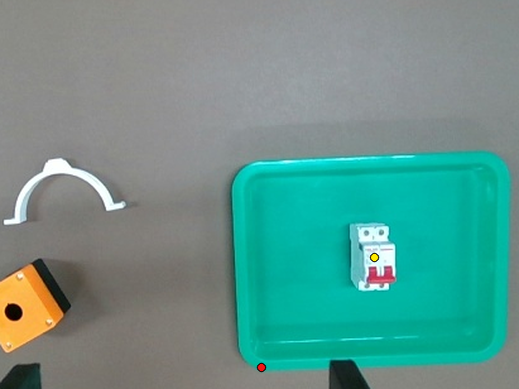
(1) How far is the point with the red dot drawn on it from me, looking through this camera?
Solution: ~24.2 inches
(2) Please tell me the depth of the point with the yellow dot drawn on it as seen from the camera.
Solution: ~22.3 inches
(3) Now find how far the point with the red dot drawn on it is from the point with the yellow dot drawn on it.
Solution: ~7.9 inches
